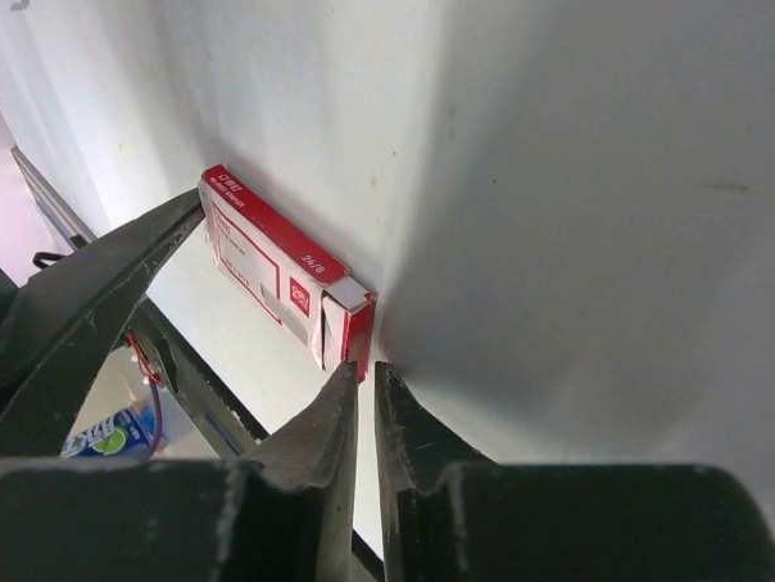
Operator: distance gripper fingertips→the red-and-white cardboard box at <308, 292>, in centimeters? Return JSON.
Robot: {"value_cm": 3}
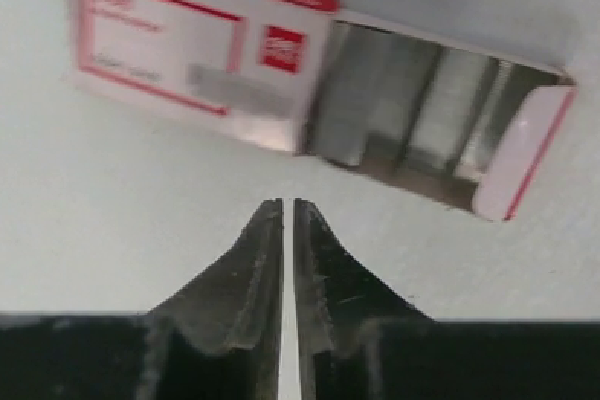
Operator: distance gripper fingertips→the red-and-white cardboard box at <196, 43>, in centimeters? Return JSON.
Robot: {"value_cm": 5}
